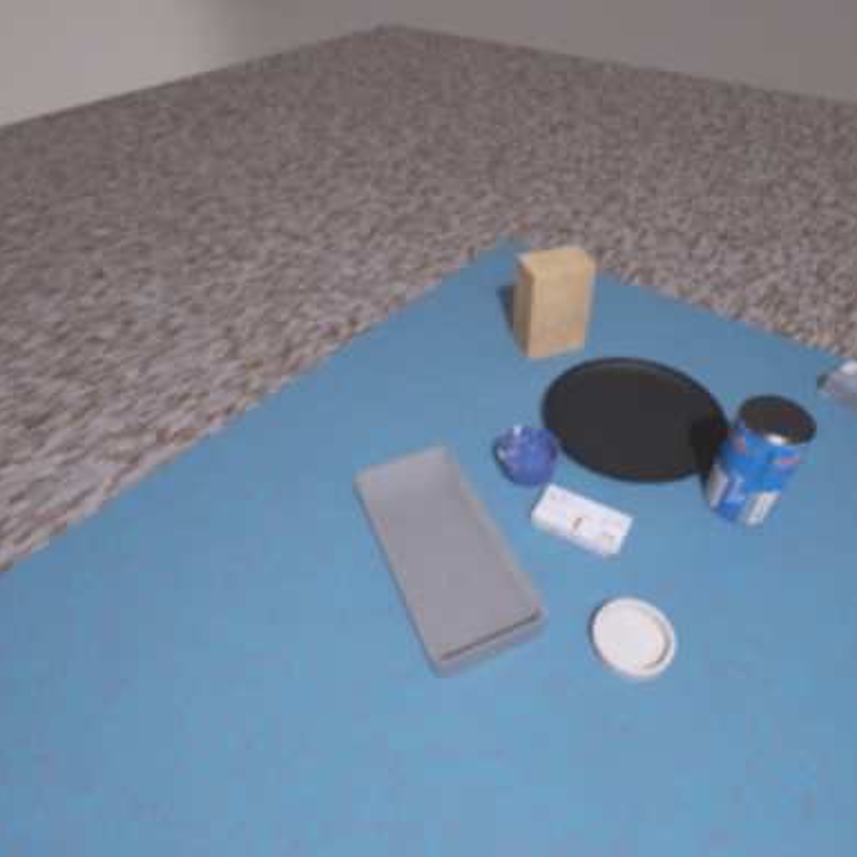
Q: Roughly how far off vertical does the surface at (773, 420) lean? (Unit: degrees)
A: 90 deg
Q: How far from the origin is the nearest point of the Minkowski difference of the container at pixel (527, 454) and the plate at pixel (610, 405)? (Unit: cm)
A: 0.8 cm
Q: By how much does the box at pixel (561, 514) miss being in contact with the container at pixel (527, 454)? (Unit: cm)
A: 1.3 cm
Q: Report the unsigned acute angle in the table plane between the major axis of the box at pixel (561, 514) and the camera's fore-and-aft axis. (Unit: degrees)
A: 55 deg
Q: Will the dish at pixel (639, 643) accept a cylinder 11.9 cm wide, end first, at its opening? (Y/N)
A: N
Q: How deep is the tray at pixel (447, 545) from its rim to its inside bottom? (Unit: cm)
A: 2.6 cm
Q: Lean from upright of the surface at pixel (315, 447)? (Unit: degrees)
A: 90 deg
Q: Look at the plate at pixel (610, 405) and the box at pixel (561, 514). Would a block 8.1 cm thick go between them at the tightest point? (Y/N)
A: N
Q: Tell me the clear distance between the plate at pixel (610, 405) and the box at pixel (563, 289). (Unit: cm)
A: 4.4 cm
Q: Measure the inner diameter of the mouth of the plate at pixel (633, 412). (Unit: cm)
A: 20.6 cm
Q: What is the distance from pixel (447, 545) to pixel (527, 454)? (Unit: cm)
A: 15.1 cm
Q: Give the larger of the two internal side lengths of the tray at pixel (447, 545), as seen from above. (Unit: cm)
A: 22.0 cm
